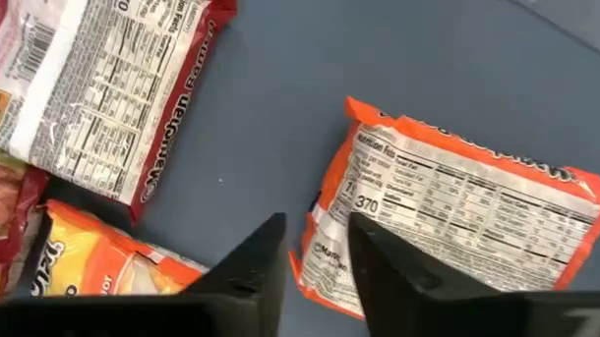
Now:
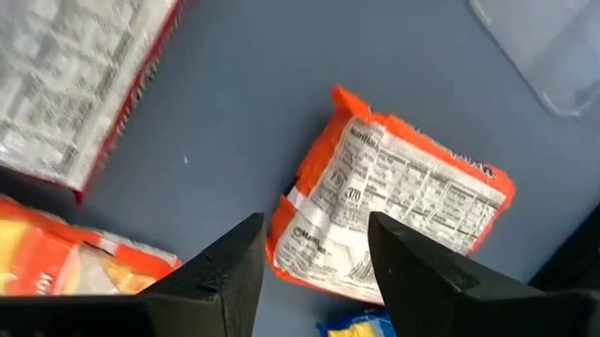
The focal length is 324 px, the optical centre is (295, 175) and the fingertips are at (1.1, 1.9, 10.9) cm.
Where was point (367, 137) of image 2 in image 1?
[371, 140]
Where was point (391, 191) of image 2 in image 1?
[421, 201]
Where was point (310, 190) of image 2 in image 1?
[329, 203]
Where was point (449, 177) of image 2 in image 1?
[496, 182]
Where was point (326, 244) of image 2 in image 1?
[345, 260]
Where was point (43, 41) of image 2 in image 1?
[102, 91]
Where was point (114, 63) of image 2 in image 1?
[147, 100]
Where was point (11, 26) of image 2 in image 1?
[83, 83]
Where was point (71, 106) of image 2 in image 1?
[120, 137]
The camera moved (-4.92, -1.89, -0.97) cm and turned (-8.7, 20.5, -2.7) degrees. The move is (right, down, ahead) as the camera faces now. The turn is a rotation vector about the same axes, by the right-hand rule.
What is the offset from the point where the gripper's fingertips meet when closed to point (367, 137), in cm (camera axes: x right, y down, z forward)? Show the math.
In image 1: (371, 140)
Lens distortion: small
Without the rotation = (371, 140) rotated by (8.7, -20.5, 2.7) degrees = (257, 91)
Parallax in x = 257 - 367 = -110 px
Pixels from centre = 257 - 295 = -38 px
Depth = (focal length × move right - pixels from centre × move ahead) / parallax = (324 × (-4.92) - (-38) × (-0.97)) / (-110) = (-1594.08 - 36.86) / (-110) = -1630.94 / (-110) = 14.8 cm
Right of the camera = (x - centre x) × depth / focal length = (367 - 295) × 14.8 / 324 = 3.3 cm
Down from the camera = (y - centre y) × depth / focal length = (137 - 175) × 14.8 / 324 = -1.7 cm
Offset = (right, down, depth) - fingertips = (3.3, -1.7, 14.8) - (1.1, 1.9, 10.9) = (2.2, -3.6, 3.9) cm
If I closed now, would that point be between the fingertips? no
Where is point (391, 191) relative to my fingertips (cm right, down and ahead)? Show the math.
In image 1: (421, 201)
Lens distortion: small
Without the rotation = (421, 201) rotated by (8.7, -20.5, 2.7) degrees = (299, 154)
Parallax in x = 299 - 391 = -92 px
Pixels from centre = 299 - 295 = 4 px
Depth = (focal length × move right - pixels from centre × move ahead) / parallax = (324 × (-4.92) - 4 × (-0.97)) / (-92) = (-1594.08 - (-3.88)) / (-92) = -1590.2 / (-92) = 17.3 cm
Right of the camera = (x - centre x) × depth / focal length = (391 - 295) × 17.3 / 324 = 5.1 cm
Down from the camera = (y - centre y) × depth / focal length = (191 - 175) × 17.3 / 324 = 0.9 cm
Offset = (right, down, depth) - fingertips = (5.1, 0.9, 17.3) - (1.1, 1.9, 10.9) = (4.0, -1.0, 6.4) cm
If I closed now, would that point be between the fingertips? no
